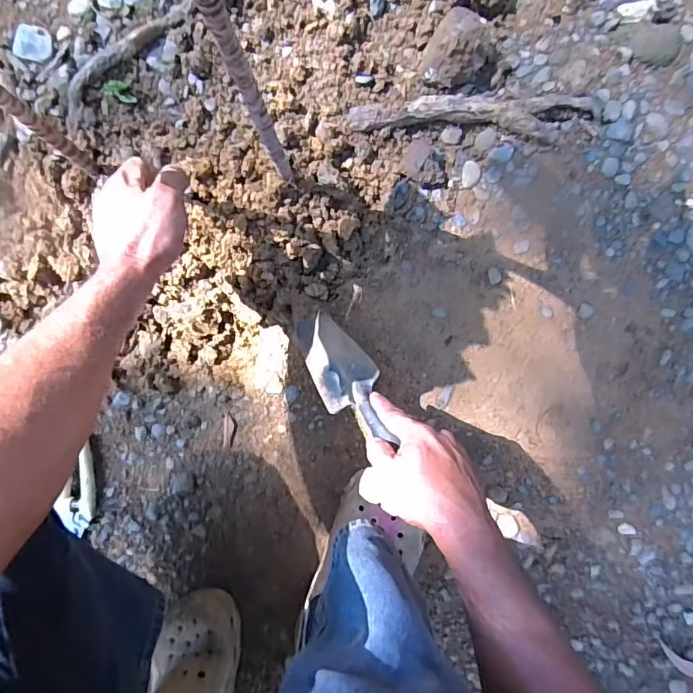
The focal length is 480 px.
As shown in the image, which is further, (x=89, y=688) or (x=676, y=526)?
(x=676, y=526)

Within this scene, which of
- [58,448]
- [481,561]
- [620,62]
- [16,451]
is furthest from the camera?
[620,62]

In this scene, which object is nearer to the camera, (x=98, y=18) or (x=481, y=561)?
(x=481, y=561)

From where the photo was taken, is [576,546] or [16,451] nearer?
[16,451]

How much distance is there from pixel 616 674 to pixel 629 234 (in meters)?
0.52

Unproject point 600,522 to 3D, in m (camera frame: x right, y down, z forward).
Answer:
(0.303, 0.210, 0.570)

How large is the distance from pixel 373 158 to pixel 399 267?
12.9 centimetres

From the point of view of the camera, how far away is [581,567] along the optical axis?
1.890 ft

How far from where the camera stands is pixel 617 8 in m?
0.52

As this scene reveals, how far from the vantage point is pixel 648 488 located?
0.57 m

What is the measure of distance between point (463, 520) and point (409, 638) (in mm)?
97

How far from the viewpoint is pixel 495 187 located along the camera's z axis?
55.6cm

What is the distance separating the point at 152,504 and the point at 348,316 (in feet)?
1.08

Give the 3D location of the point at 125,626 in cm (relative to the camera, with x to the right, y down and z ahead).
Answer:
(-21.4, 27.1, 46.2)

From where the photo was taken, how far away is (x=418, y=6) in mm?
525

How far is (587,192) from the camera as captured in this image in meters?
0.55

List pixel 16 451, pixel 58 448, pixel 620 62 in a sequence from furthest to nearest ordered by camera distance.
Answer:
pixel 620 62 > pixel 58 448 > pixel 16 451

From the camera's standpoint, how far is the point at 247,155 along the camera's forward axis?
1.718ft

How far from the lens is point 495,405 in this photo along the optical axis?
22.60 inches

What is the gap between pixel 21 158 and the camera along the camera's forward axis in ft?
1.77

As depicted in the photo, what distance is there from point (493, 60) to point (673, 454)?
0.49m

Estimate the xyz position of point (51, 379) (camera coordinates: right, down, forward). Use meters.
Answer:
(-0.189, 0.021, 0.307)

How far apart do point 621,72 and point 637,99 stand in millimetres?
35
